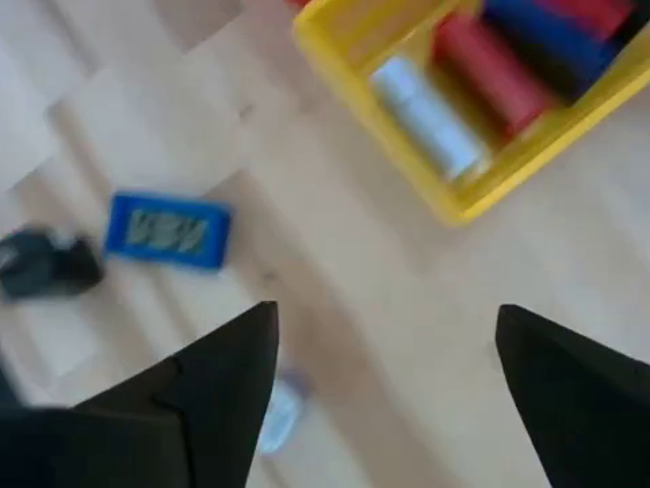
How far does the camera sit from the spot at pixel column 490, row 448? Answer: 0.215 m
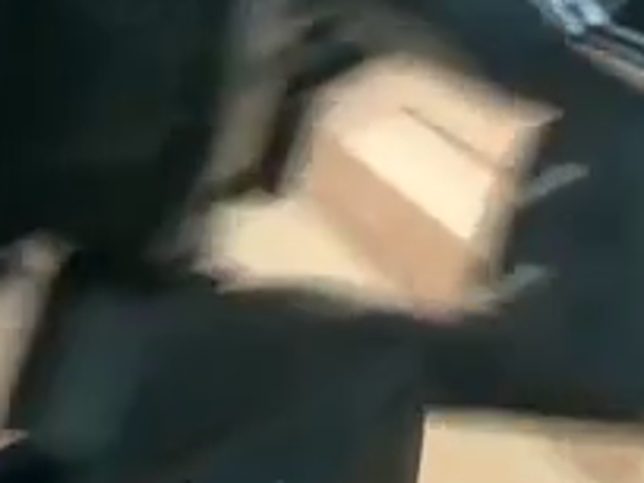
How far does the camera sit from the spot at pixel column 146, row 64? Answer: 0.147 m
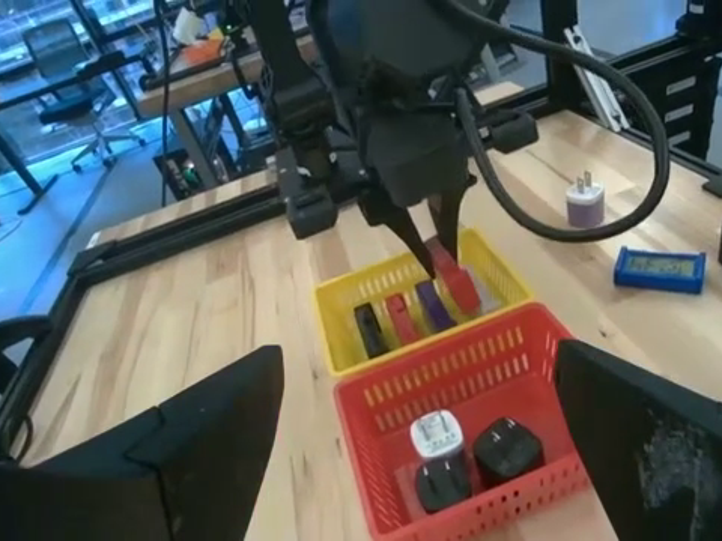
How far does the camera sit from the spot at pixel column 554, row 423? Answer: 0.314 m
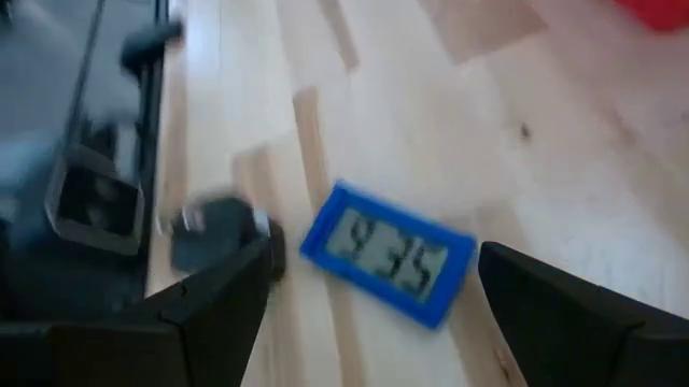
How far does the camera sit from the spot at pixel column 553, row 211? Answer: 0.132 m
